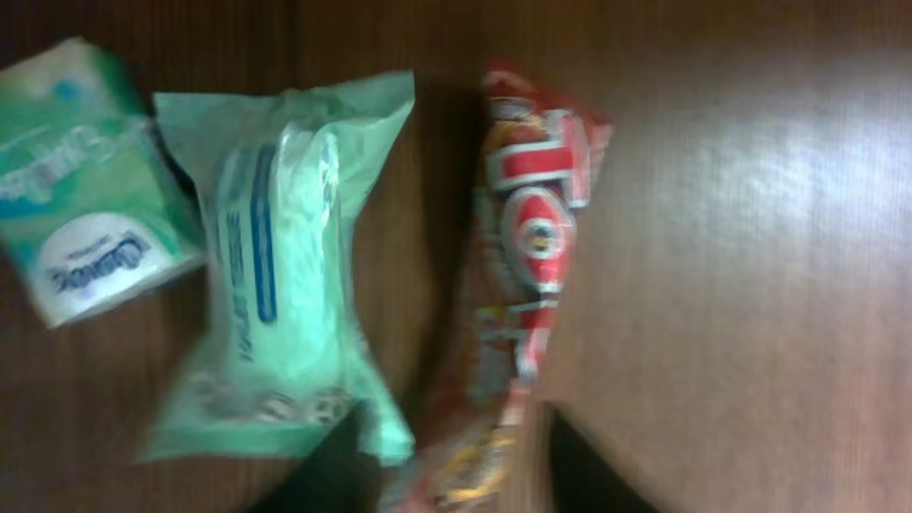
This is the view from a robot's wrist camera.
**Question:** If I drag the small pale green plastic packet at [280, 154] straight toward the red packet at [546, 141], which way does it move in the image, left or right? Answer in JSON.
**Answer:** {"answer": "right"}

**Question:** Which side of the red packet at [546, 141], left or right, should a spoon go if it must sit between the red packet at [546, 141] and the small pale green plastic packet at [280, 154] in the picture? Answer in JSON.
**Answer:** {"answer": "left"}

